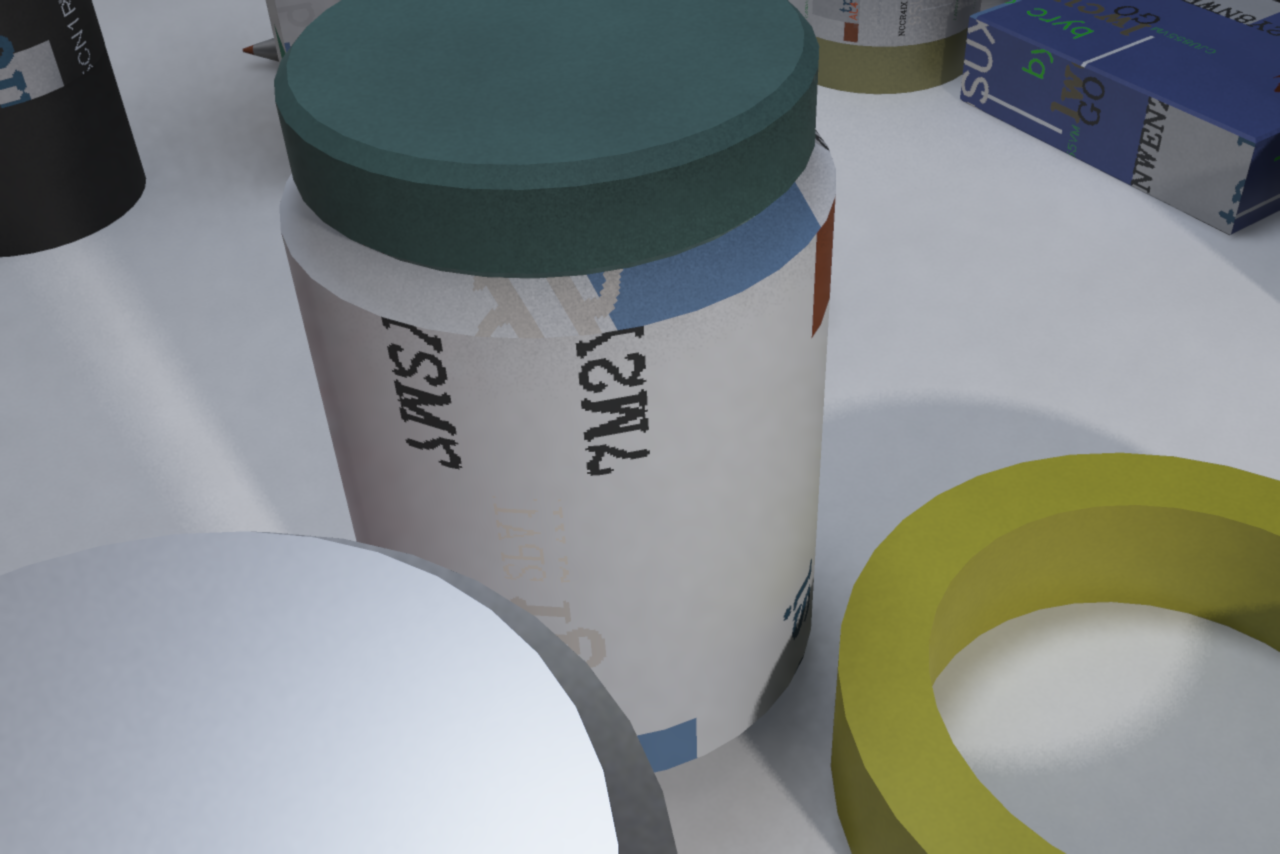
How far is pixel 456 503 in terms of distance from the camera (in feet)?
0.590

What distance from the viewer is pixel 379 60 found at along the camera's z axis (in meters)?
0.173

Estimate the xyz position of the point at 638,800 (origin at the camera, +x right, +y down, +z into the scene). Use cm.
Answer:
(0.0, 2.5, 9.1)

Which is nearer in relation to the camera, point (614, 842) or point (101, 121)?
point (614, 842)

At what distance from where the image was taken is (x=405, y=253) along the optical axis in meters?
0.160

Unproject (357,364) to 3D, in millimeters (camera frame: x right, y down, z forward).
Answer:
(-36, -8, 174)

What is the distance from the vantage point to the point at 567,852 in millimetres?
86

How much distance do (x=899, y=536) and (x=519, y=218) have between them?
10.3 cm

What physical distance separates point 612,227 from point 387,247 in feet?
0.090

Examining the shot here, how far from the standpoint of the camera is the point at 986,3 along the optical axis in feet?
1.483

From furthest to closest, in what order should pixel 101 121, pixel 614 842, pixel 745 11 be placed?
pixel 101 121, pixel 745 11, pixel 614 842

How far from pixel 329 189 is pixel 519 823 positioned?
9.7 centimetres

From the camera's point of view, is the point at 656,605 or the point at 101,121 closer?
the point at 656,605

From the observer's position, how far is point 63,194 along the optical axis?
0.351 metres

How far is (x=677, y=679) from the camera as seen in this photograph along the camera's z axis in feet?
0.665

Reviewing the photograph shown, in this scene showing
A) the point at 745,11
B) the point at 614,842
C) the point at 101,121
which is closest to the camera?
the point at 614,842

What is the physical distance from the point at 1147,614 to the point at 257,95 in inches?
12.05

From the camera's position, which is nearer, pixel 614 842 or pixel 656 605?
pixel 614 842

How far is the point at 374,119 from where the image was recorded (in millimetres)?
160

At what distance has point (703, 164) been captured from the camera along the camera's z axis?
0.155 meters

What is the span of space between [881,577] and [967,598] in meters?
0.019

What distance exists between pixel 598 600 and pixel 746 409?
34mm

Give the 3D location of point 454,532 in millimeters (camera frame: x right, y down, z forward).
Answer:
(-25, 14, 184)
